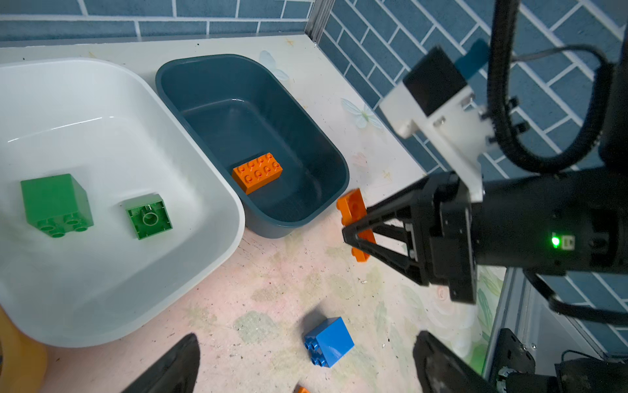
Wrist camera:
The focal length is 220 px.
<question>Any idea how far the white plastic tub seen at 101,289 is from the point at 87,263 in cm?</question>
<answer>Looks like 2.8 centimetres.</answer>
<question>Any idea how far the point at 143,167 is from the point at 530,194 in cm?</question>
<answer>Looks like 34.7 centimetres.</answer>
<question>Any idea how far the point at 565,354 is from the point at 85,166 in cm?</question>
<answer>Looks like 83.9 centimetres.</answer>
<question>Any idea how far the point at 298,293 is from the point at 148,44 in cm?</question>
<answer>Looks like 41.9 centimetres.</answer>
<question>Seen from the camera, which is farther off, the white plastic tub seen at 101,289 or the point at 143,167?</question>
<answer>The point at 143,167.</answer>
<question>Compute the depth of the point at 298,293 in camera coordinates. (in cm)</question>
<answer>Roughly 27.8 centimetres.</answer>
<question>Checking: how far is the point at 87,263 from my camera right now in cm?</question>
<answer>Its depth is about 20.6 centimetres.</answer>
